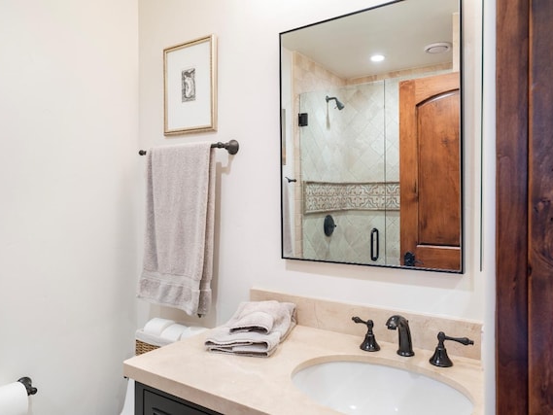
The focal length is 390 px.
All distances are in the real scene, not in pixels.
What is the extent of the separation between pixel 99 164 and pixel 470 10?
153cm

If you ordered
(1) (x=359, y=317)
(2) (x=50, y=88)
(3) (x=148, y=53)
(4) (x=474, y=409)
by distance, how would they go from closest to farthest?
(4) (x=474, y=409) < (1) (x=359, y=317) < (2) (x=50, y=88) < (3) (x=148, y=53)

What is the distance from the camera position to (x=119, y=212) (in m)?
1.82

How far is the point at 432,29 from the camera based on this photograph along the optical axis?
1.16m

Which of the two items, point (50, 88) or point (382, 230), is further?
point (50, 88)

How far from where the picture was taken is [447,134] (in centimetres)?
114

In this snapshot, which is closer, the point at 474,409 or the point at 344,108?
the point at 474,409

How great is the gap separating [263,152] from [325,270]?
514 millimetres

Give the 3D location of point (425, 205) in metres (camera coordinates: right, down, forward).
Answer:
(0.46, -0.01, 1.19)

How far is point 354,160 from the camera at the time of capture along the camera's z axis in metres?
1.32

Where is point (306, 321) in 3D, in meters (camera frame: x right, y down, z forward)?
(0.11, 0.41, 1.41)

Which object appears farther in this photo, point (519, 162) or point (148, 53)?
point (148, 53)

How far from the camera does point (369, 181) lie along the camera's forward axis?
1.29 metres

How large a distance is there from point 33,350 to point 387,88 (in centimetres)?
161

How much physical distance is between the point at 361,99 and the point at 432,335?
79 cm

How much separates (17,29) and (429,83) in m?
1.47

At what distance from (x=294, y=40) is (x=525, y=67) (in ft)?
3.74

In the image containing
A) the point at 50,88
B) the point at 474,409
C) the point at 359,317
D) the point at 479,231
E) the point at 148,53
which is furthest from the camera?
the point at 148,53

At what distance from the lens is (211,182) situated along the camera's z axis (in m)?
1.55

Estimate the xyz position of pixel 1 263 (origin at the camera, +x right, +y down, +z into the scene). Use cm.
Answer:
(-99, 20, 142)

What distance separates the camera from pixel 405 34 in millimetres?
1216

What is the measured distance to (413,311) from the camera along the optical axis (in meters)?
1.22

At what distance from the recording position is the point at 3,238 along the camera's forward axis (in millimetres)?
1424
